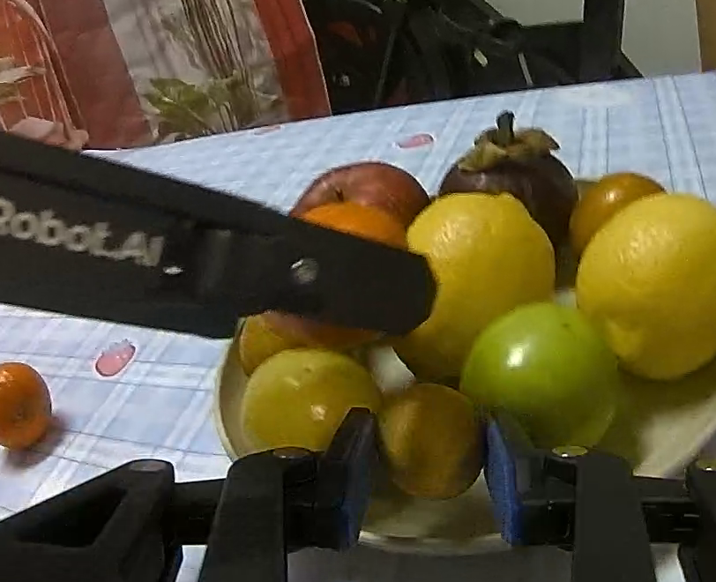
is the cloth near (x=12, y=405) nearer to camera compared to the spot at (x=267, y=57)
Yes

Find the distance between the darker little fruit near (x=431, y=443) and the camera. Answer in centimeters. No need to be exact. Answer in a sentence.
Looking through the camera, the darker little fruit near (x=431, y=443) is about 13 cm away.

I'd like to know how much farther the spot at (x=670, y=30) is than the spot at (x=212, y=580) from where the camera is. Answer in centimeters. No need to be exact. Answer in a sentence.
How much farther the spot at (x=670, y=30) is than the spot at (x=212, y=580) from the camera: 101 cm.

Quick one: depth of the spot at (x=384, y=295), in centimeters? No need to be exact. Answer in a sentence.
The spot at (x=384, y=295) sits 12 cm from the camera.

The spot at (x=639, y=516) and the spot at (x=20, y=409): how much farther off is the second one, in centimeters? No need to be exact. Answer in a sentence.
The camera's distance to the spot at (x=20, y=409) is greater than its distance to the spot at (x=639, y=516) by 19 cm.

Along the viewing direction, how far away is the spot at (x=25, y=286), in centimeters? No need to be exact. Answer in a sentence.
Along the camera's viewing axis, the spot at (x=25, y=286) is 8 cm out.

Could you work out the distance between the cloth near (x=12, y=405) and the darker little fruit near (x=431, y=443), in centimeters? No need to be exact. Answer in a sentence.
A straight line from the cloth near (x=12, y=405) to the darker little fruit near (x=431, y=443) would be 21 cm long.

